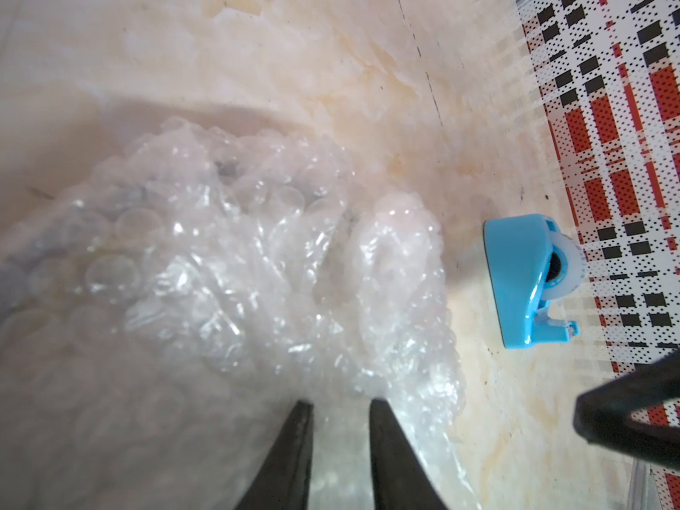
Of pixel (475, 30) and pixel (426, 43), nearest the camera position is pixel (426, 43).
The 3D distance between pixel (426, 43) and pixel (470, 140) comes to 8.0cm.
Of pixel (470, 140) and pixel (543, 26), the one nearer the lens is pixel (470, 140).
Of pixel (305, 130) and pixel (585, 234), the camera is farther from pixel (585, 234).
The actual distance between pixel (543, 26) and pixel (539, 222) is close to 51.6cm.
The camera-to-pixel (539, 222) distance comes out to 22.2cm.
